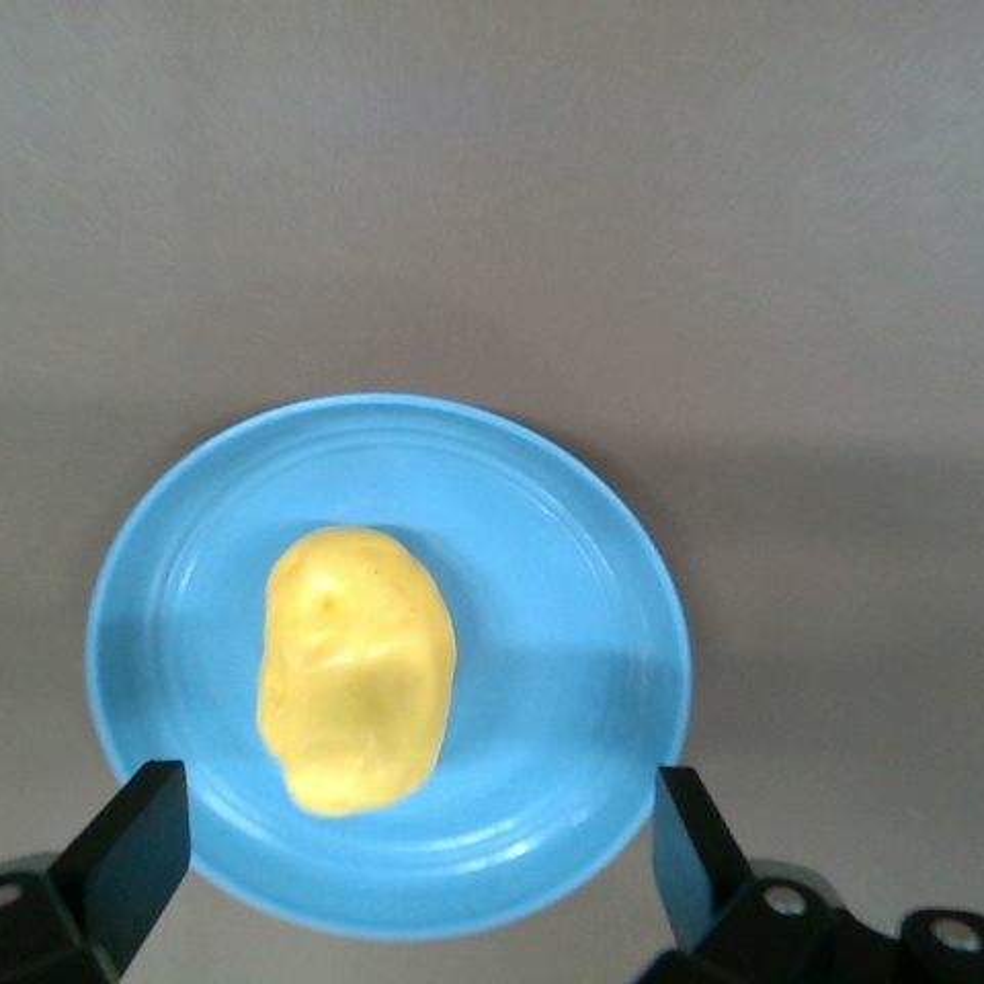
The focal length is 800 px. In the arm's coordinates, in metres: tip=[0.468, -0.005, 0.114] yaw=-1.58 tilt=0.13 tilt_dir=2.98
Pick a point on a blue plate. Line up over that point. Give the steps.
Blue plate: at (572, 681)
Spot straight below the gripper: (448, 620)
Error right in the image ≈ 0.041 m
Error up in the image ≈ -0.030 m
Image right, in the arm's axes = (cos(yaw), sin(yaw)) = (cos(-1.58), sin(-1.58)) = (-0.009, -1.000)
Image up, in the arm's axes = (-sin(yaw), cos(yaw)) = (1.000, -0.009)
Move = error right × image right + error up × image up = 0.041 × (-0.009, -1.000) + (-0.030) × (1.000, -0.009) = (-0.030, -0.041) m
Goal = tip + move = (0.468, -0.005) + (-0.030, -0.041) = (0.438, -0.046) m
Length of the move = √((-0.030)² + (-0.041)²) = 0.051 m
Lined up before the move (within 0.02 m)? 0.051 ≥ 0.02, so no
